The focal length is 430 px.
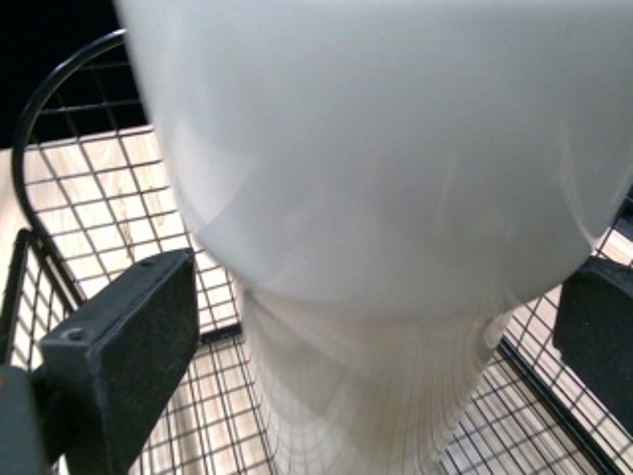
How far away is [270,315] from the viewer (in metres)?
0.09

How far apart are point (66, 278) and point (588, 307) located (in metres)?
0.19

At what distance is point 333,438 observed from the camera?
0.375 feet

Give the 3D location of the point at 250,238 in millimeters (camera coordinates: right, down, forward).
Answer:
(-10, 0, 68)

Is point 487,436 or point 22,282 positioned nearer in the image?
point 22,282

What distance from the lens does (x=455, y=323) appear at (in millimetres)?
77

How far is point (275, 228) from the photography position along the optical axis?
64 millimetres

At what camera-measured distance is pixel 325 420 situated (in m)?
0.11

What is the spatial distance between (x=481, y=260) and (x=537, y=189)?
0.01m

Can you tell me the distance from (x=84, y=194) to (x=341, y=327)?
1.128 ft

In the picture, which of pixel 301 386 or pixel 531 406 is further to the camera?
pixel 531 406

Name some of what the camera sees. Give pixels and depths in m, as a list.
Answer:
- tumbler (390, 149): 0.050 m

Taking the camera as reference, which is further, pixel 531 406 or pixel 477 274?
pixel 531 406

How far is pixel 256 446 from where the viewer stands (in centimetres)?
20.2

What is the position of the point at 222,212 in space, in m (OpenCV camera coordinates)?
(-0.015, -0.004, 0.068)

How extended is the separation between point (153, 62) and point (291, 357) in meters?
0.06

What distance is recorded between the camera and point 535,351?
237 millimetres

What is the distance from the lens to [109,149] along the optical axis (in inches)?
16.16
